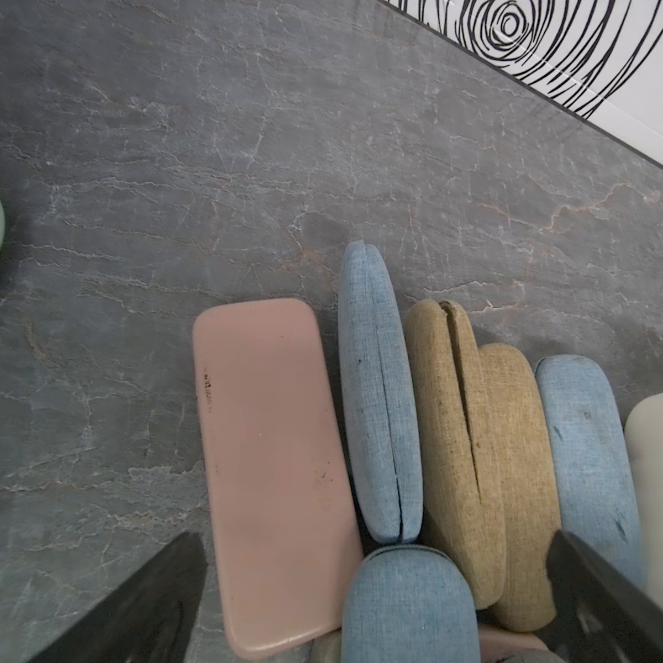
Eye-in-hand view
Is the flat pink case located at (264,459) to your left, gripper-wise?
yes
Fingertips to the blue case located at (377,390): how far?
Something like 10 cm.
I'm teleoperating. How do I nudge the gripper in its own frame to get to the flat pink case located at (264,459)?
Move 6 cm to the left, 5 cm down and 8 cm forward.
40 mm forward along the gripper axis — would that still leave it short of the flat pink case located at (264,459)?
yes
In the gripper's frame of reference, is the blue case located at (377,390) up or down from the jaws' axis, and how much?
The up/down offset of the blue case located at (377,390) from the tool axis, in the gripper's frame, is 2 cm down.
